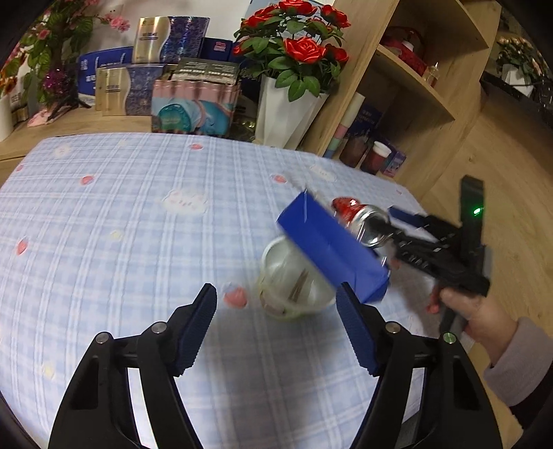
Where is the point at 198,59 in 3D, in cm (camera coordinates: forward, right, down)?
(43.3, -21.8, -48.6)

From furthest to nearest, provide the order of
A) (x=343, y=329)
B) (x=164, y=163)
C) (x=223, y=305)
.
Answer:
(x=164, y=163) > (x=343, y=329) > (x=223, y=305)

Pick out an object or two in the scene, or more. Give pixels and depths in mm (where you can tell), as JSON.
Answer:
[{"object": "pale sleeve", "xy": [515, 363]}, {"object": "blue box", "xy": [332, 249], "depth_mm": 183}, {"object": "green light", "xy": [477, 211]}]

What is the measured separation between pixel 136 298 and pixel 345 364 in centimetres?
23.7

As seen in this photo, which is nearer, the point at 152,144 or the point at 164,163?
the point at 164,163

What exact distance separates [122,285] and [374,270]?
246 millimetres

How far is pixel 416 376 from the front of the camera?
200 millimetres

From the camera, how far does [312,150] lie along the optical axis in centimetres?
54.5

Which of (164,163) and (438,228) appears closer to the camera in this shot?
(438,228)

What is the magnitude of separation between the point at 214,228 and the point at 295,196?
16.9cm

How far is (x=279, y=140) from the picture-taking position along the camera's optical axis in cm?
51.5

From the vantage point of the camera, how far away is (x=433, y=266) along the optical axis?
0.551 ft

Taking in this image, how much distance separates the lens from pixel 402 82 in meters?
0.50

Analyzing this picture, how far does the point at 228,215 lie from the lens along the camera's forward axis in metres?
0.29

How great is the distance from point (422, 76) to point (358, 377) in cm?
81.2

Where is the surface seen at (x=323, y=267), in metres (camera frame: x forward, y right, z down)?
(0.182, 0.043, 0.033)

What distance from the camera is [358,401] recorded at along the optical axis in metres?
0.17

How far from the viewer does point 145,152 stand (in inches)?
12.98
